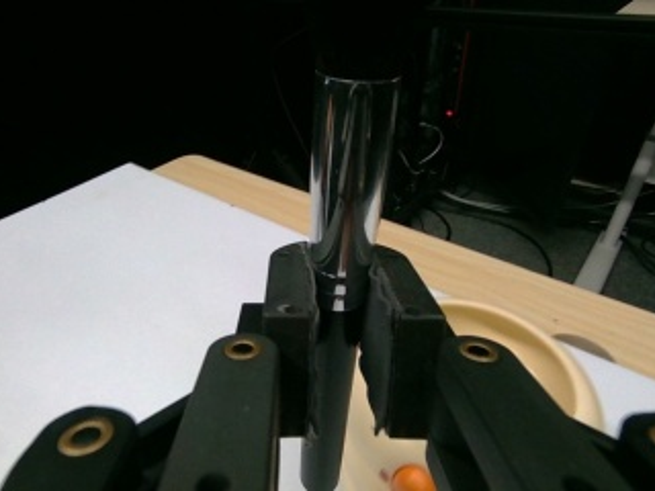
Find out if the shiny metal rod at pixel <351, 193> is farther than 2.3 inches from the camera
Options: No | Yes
Yes

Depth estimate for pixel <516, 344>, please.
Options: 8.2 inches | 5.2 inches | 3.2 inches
8.2 inches

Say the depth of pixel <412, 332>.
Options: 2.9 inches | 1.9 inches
2.9 inches

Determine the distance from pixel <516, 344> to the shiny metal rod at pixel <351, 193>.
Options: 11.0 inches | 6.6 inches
6.6 inches

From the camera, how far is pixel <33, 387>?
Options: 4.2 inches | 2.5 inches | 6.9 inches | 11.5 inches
11.5 inches

